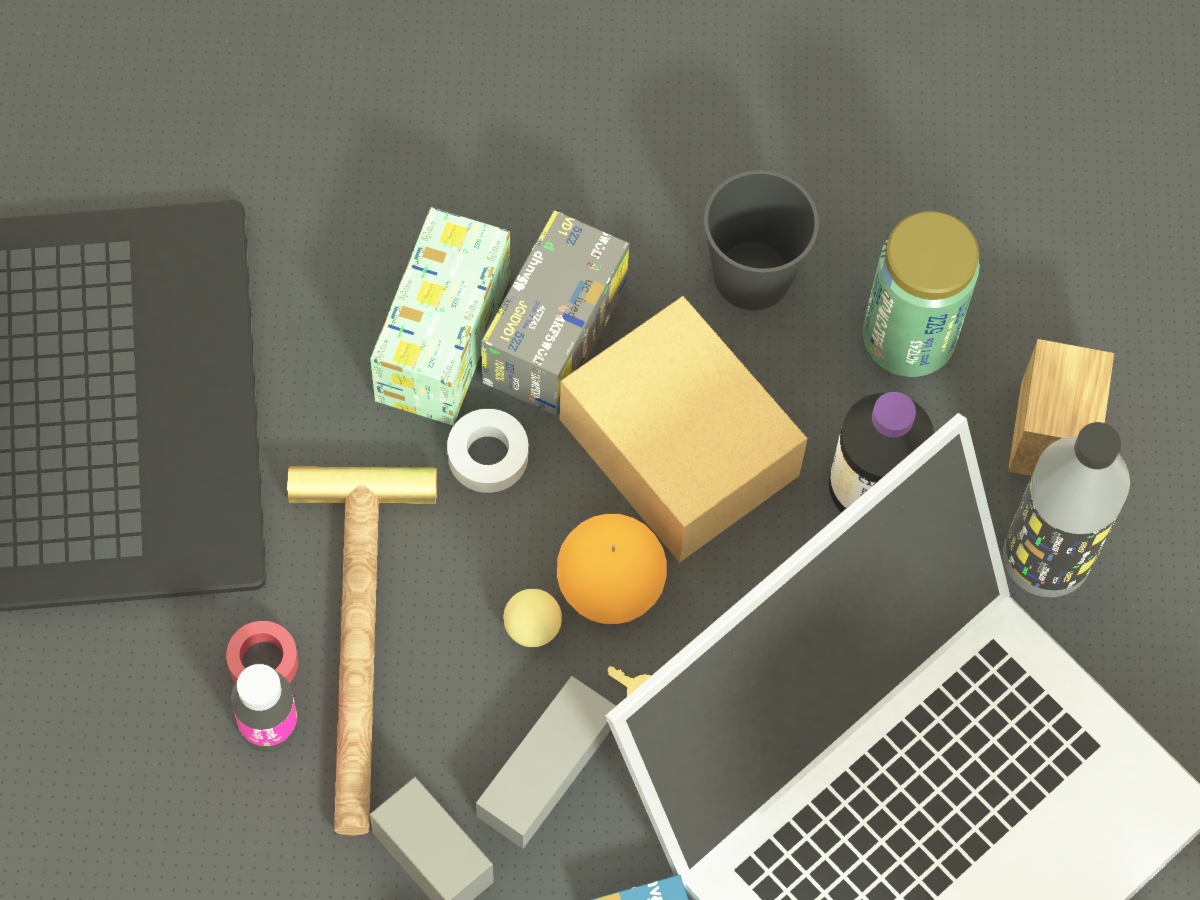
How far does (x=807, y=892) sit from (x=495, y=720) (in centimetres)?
25.9

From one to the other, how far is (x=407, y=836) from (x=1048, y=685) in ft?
1.589

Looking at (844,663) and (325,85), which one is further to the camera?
(325,85)

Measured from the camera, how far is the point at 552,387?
2193 mm

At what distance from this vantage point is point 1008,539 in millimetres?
2178

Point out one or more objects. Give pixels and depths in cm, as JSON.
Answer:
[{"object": "block", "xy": [431, 845], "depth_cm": 205.0}, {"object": "bottle", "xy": [264, 708], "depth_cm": 205.7}]

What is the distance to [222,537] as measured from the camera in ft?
7.150

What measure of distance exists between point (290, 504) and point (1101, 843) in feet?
2.128

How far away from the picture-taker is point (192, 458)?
2.204 m

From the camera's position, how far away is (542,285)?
7.208ft

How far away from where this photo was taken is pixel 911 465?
2016mm

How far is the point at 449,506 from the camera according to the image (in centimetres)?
220.7

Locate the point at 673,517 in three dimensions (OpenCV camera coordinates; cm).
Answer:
(5.4, 4.9, 213.6)

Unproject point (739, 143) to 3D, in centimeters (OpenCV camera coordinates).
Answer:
(11.1, -24.5, 233.6)

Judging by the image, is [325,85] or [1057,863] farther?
[325,85]

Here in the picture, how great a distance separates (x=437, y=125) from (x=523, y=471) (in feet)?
1.013

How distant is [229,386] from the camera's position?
7.310 ft
